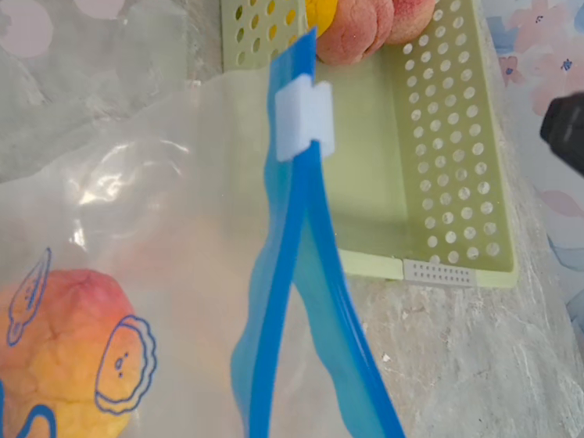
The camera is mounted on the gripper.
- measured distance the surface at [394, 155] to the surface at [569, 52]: 36.8 centimetres
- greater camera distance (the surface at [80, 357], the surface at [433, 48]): The surface at [433, 48]
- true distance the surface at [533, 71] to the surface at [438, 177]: 36.5 centimetres
